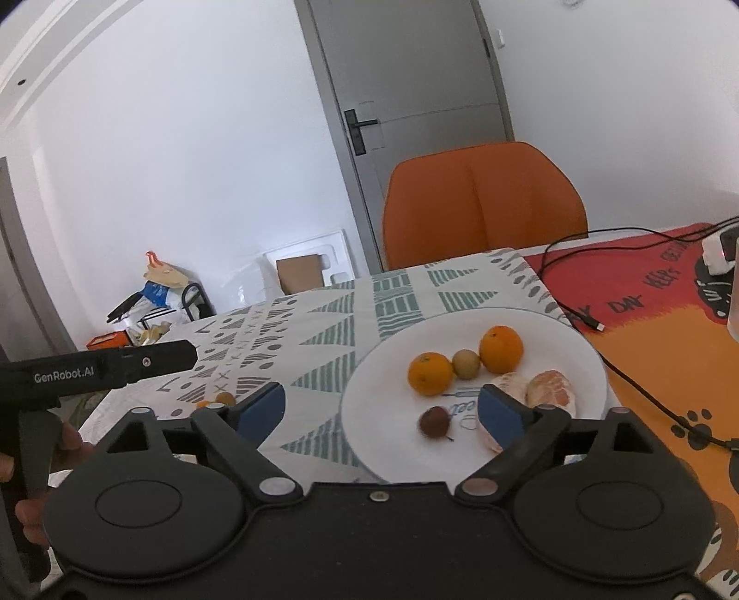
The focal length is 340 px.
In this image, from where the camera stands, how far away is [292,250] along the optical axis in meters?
1.782

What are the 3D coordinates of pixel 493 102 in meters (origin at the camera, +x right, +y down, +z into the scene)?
(0.562, -1.011, 1.433)

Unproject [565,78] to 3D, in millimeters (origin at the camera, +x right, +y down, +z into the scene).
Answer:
(624, -766, 848)

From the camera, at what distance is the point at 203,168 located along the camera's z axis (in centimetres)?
158.9

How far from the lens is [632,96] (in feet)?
1.882

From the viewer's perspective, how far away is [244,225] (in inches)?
68.34

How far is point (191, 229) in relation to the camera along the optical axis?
173.8cm

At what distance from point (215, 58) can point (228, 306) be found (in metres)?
1.442

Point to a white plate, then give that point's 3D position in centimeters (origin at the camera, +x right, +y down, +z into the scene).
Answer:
[544, 329], at (14.6, 2.2, 28.2)

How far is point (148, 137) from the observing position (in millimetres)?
1480

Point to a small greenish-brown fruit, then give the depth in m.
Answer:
[465, 363], 0.288 m

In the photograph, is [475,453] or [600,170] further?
[600,170]

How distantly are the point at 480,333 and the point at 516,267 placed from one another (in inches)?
6.97

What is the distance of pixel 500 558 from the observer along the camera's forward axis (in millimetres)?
38

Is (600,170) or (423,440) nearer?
(423,440)

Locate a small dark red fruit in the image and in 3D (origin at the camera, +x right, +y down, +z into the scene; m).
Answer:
(434, 421), at (0.041, 0.087, 0.245)

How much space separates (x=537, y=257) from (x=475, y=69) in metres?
1.405

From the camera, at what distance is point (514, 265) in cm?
45.8

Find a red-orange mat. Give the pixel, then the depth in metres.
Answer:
(656, 286), 0.341 metres

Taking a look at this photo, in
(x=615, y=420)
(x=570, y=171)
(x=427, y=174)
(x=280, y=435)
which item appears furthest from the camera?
(x=570, y=171)

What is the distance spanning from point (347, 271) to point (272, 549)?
1799mm
